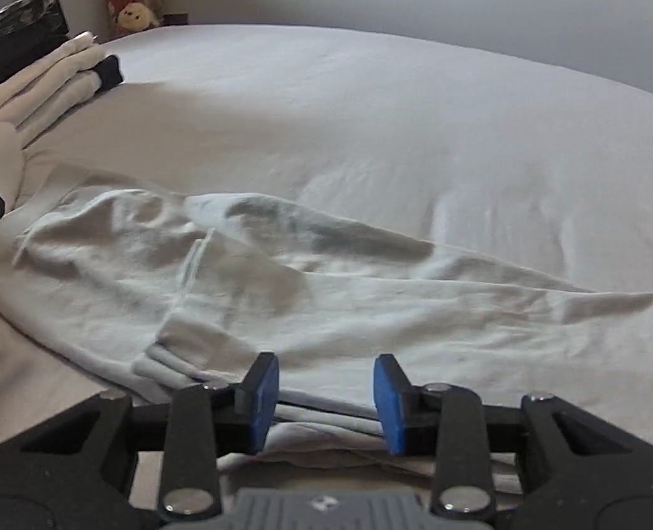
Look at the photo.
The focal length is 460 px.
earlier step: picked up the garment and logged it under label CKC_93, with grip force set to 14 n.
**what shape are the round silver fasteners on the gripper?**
they're flat, circular discs.

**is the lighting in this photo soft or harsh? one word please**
soft

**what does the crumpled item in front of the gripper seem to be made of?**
it looks like soft, thin fabric.

**Say whether the spot at (621,72) sits closer to the lens than the light grey bed sheet @ (462,132) does. Write 1 for yes and 0 for no.**
0

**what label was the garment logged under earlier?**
CKC_93

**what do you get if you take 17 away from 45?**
45 minus 17 is 28.

